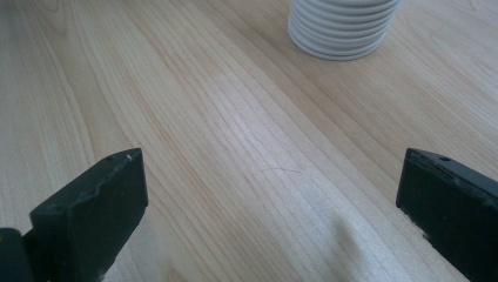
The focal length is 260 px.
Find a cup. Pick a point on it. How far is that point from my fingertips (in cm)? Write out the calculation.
Where the fingertips would meet: at (268, 155), depth ≈ 11.2 cm
Cup: at (337, 27), depth ≈ 15.9 cm
Ahead = object depth - fingertip depth = 15.9 - 11.2 = 4.7 cm
Right of the fingertips ≈ 4.7 cm
Down from the fingertips ≈ -7.7 cm
Straight-line distance = sqrt(ahead^2 + right^2 + down^2) = sqrt(4.7^2 + 4.7^2 + (-7.7)^2) = 10.2 cm
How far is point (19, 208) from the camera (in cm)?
14.2
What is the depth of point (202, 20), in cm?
21.3
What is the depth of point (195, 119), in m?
0.16
